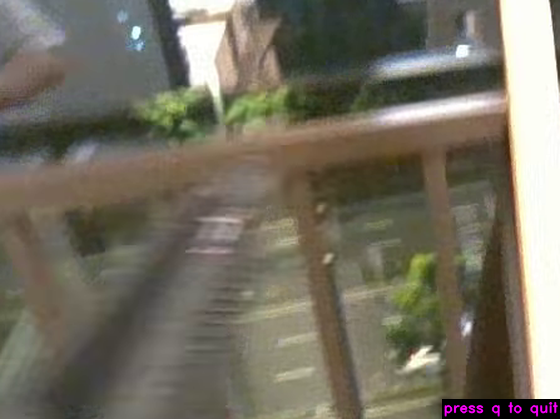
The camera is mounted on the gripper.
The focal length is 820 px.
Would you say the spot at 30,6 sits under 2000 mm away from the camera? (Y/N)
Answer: Y.
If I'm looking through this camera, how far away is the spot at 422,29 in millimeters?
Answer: By my estimate, the spot at 422,29 is 768 mm from the camera.
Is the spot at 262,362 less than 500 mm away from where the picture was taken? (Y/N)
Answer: N.
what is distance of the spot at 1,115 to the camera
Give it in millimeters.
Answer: Measured from the camera, the spot at 1,115 is 808 mm away.
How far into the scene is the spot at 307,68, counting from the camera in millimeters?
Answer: The camera sees the spot at 307,68 at a depth of 785 mm.
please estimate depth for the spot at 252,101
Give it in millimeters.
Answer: From the lens, the spot at 252,101 is about 798 mm away.
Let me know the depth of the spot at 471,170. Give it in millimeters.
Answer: The camera sees the spot at 471,170 at a depth of 756 mm.
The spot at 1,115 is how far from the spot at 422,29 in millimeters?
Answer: The actual distance between the spot at 422,29 and the spot at 1,115 is close to 391 mm.
